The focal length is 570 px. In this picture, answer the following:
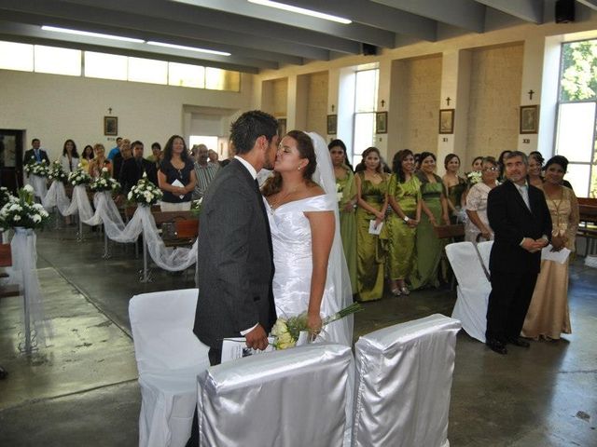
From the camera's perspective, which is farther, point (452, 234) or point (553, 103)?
point (553, 103)

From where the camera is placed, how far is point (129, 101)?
1852 centimetres

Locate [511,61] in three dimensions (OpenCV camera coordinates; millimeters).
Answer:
(4780, -3630, 12805)

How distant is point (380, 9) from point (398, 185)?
6762mm

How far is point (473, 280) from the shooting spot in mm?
5129

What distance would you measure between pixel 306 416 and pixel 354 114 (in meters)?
16.0

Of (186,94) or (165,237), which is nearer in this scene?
(165,237)

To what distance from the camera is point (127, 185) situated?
31.1 ft

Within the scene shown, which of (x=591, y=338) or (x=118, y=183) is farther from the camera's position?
(x=118, y=183)

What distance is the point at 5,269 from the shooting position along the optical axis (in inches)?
201

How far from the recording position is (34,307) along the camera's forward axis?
14.7ft

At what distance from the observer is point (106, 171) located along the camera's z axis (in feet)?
28.8

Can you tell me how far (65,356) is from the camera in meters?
4.40

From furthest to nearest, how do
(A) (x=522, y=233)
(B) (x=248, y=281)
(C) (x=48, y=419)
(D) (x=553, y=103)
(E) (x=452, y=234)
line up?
(D) (x=553, y=103) → (E) (x=452, y=234) → (A) (x=522, y=233) → (C) (x=48, y=419) → (B) (x=248, y=281)

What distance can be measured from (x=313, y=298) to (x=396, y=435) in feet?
2.90

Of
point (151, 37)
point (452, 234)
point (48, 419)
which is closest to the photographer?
point (48, 419)

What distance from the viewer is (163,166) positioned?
24.4ft

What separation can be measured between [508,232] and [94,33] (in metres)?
13.4

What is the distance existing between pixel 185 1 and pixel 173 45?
501 cm

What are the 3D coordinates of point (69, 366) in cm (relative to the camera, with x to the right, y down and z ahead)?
(-168, 105, 418)

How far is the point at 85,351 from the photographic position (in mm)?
4512

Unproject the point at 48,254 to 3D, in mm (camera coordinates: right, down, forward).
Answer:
(-3715, 463, 8469)

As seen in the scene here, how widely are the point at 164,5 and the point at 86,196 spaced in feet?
16.2
